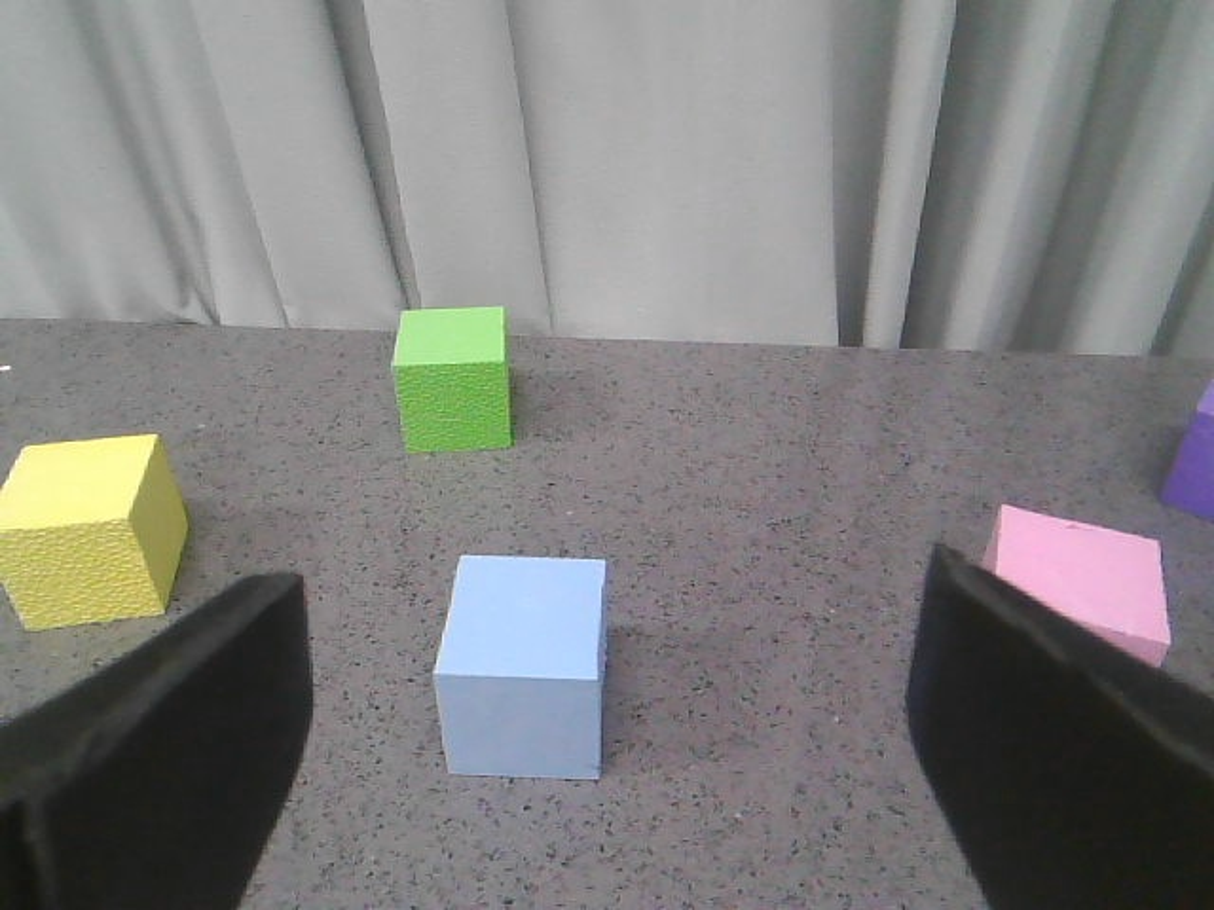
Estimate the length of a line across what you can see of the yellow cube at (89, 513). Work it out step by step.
True size ≈ 8.5 cm
Opposite edges: (82, 440), (100, 621)
Size in pixels = √((100 - 82)² + (621 - 440)²) = 182 px
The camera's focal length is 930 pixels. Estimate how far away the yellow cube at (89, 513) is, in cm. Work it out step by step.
Distance = focal length × true size / size in pixels = 930 × 8.5 / 182 = 43.4 cm
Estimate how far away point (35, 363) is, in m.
0.618
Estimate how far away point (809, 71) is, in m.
0.537
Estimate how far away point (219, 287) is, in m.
0.649
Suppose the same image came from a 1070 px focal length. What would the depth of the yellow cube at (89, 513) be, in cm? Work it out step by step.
Distance = focal length × true size / size in pixels = 1070 × 8.5 / 182 = 50.0 cm
